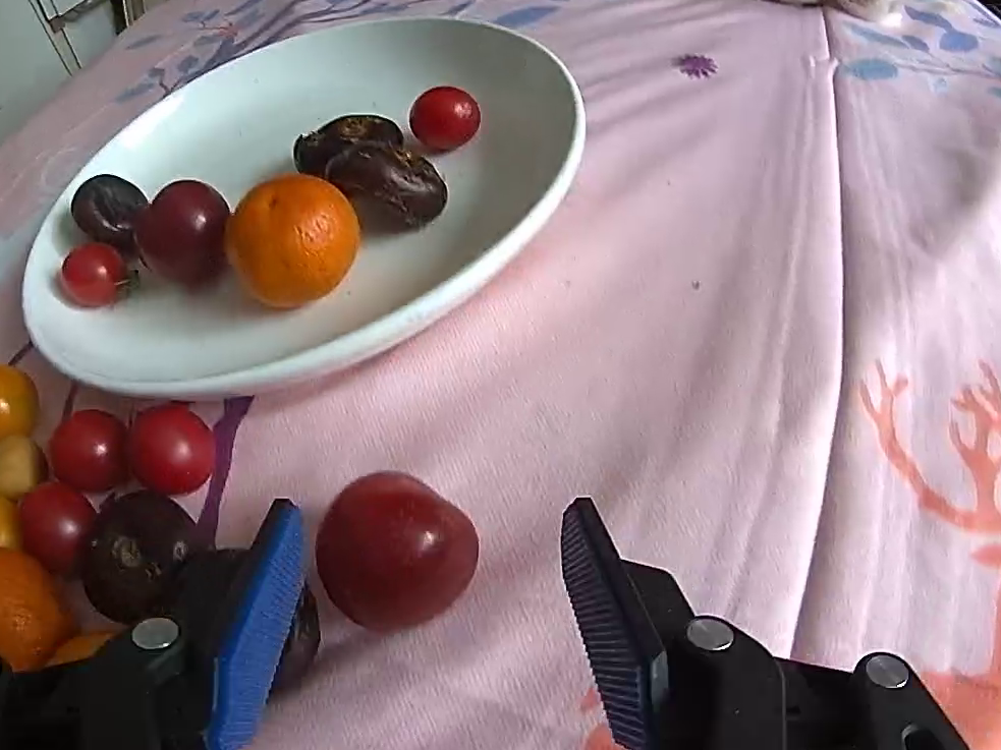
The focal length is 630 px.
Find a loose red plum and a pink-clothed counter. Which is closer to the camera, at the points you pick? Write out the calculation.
Loose red plum: pixel (396, 549), depth ≈ 13.3 cm
Pink-clothed counter: pixel (788, 294), depth ≈ 19.2 cm
Comparison: 13.3 < 19.2
Closer to the camera: loose red plum
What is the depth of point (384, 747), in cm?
13.1
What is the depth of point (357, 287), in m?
0.227
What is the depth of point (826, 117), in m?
0.253
